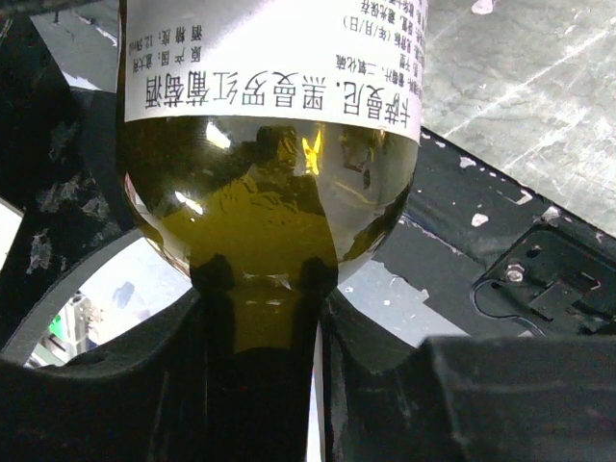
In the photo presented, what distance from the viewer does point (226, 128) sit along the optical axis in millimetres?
73

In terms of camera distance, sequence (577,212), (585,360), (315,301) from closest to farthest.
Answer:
(585,360), (315,301), (577,212)

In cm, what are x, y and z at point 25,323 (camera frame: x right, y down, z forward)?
(-8.9, 2.9, 12.6)

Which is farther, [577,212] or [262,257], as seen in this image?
[577,212]

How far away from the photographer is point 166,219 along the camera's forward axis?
0.082m

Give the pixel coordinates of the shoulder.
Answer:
(266, 192)

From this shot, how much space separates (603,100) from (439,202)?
4.13 inches

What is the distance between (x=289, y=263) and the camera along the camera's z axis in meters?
0.084

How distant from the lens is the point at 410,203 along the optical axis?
0.301m

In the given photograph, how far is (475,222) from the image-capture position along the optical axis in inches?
11.29

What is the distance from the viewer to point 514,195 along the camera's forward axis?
0.876ft

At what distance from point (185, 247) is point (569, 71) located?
22.8 centimetres

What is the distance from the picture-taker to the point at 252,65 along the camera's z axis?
0.072 meters

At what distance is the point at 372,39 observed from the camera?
0.254 ft

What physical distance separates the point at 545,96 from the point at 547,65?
1.6 centimetres

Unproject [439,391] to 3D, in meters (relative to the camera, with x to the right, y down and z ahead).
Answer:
(0.012, 0.014, 0.038)

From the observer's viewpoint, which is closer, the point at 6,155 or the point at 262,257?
the point at 262,257

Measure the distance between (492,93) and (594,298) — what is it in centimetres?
14.7
